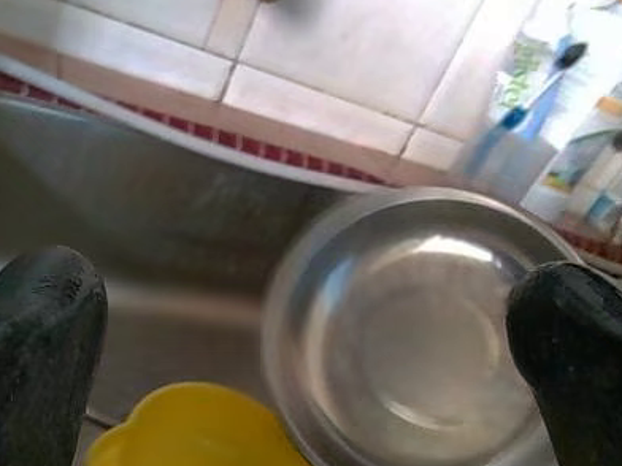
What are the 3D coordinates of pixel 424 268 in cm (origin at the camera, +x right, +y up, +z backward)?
(5.9, -1.9, -33.5)

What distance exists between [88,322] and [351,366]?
0.27 meters

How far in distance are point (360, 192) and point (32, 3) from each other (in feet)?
0.91

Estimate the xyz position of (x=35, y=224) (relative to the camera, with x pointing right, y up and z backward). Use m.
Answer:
(-0.191, 0.006, -0.425)

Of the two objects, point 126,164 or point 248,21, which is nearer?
point 126,164

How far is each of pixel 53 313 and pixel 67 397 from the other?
12mm

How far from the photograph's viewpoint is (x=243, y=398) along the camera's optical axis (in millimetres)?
380

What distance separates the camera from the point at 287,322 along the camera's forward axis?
343mm

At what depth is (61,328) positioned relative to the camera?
0.08m

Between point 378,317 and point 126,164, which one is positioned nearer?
point 378,317

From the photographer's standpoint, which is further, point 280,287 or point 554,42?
point 554,42

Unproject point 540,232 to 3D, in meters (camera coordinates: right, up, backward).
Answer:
(0.119, 0.000, -0.339)

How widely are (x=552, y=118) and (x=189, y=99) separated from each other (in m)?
0.33

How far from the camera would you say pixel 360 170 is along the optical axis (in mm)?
533

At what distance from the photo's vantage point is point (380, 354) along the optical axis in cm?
34.9

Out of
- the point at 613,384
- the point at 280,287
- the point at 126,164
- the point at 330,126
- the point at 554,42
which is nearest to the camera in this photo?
the point at 613,384

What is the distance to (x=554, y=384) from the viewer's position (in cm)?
9.1

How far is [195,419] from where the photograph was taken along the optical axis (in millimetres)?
364

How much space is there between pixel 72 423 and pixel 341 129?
0.52 meters

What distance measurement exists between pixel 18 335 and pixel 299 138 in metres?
0.47

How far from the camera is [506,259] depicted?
0.34 meters

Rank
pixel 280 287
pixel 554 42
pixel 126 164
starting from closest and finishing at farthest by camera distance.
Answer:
pixel 280 287 → pixel 126 164 → pixel 554 42

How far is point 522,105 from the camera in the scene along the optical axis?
517mm
